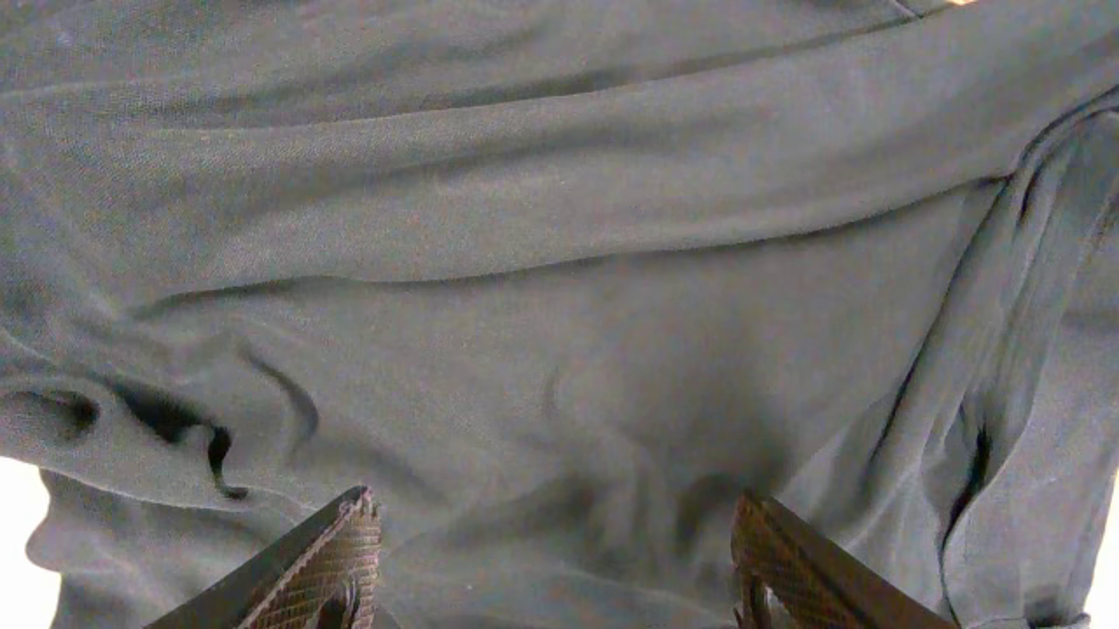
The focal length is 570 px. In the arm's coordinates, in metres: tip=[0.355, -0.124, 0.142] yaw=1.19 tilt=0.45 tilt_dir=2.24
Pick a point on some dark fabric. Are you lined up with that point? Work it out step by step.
Dark fabric: at (565, 264)
Going straight down, the gripper lands at: (474, 367)
Gap right in the picture ≈ 0.040 m
Gap up in the picture ≈ 0.045 m
Picture right, in the arm's axes = (cos(yaw), sin(yaw)) = (cos(1.19), sin(1.19)) = (0.372, 0.928)
Picture up, in the arm's axes = (-sin(yaw), cos(yaw)) = (-0.928, 0.372)
Move = gap right * picture right + gap up * picture up = 0.040 * (0.372, 0.928) + 0.045 * (-0.928, 0.372) = (-0.027, 0.054) m
Target = tip + move = (0.355, -0.124) + (-0.027, 0.054) = (0.328, -0.070) m
Length of the move = sqrt((-0.027)^2 + 0.054^2) = 0.060 m
Lined up (within 0.02 m)? 0.060 >= 0.02, so no
